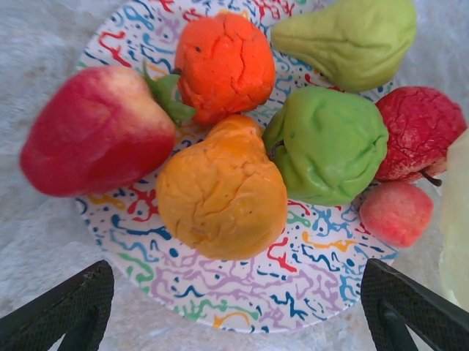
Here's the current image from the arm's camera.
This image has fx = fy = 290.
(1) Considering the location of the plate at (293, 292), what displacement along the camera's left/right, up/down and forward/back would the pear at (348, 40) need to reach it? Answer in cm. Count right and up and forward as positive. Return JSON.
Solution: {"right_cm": -3.4, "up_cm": -16.1, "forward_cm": 0.4}
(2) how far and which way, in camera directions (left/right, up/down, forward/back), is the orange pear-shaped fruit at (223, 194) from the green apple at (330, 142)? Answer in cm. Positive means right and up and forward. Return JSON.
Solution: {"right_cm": -5.2, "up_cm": -2.4, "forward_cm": -2.1}
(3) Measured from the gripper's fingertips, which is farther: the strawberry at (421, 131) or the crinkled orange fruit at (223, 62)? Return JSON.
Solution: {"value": "strawberry"}
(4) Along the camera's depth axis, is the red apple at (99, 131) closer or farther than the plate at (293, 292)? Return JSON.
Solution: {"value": "closer"}
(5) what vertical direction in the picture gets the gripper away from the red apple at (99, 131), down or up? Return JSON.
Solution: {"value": "down"}
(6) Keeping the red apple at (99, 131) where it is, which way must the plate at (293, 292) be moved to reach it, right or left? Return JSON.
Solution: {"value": "left"}
